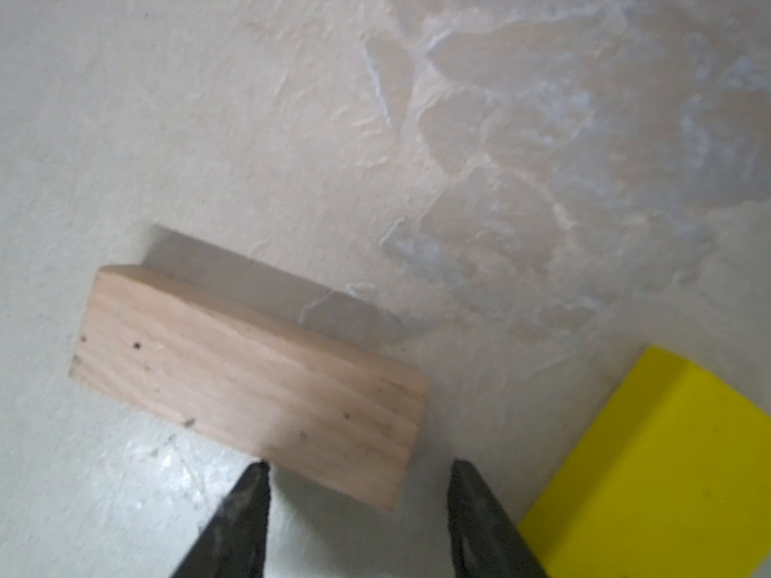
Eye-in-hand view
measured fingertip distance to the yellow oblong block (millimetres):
64
